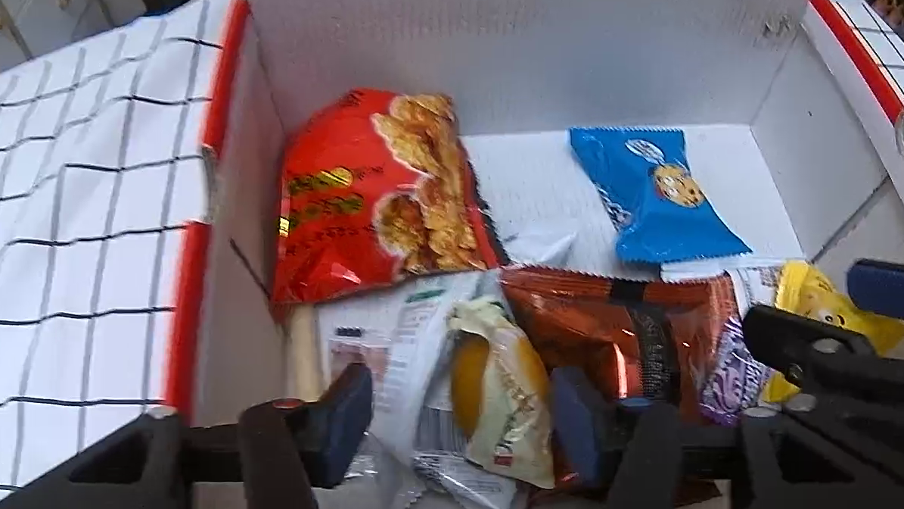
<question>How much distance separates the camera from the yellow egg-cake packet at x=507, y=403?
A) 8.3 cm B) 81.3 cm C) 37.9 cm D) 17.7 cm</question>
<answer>D) 17.7 cm</answer>
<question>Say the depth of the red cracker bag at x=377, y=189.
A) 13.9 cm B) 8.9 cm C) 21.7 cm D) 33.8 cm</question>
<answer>C) 21.7 cm</answer>
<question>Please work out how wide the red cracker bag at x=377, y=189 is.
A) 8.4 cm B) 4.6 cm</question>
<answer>A) 8.4 cm</answer>
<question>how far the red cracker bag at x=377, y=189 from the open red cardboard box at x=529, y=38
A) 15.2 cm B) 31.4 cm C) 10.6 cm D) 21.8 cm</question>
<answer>C) 10.6 cm</answer>
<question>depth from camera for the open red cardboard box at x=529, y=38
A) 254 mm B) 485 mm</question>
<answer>A) 254 mm</answer>
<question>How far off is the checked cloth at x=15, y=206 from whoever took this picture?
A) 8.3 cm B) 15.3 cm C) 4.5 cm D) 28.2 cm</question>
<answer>D) 28.2 cm</answer>
